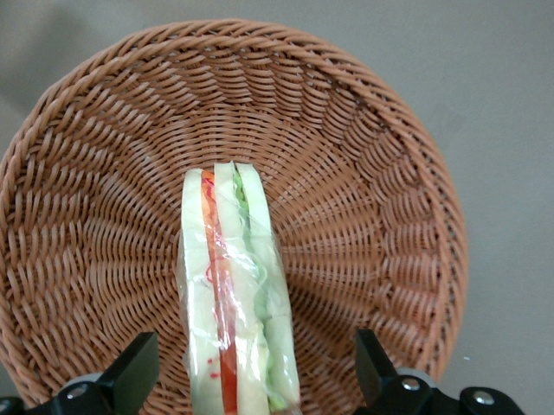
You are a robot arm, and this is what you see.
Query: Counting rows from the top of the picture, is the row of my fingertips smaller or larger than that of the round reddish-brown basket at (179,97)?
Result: larger
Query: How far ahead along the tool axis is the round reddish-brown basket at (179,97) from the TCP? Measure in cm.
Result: 8.4 cm
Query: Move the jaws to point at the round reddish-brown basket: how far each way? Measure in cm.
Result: 5.5 cm to the left and 11.8 cm up
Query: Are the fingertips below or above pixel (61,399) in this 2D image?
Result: above
